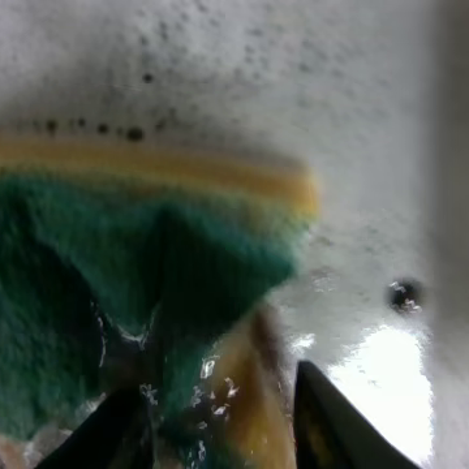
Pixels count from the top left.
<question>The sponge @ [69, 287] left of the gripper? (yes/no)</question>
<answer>Yes.</answer>
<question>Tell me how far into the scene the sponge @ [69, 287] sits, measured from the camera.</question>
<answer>The depth is 79 mm.</answer>
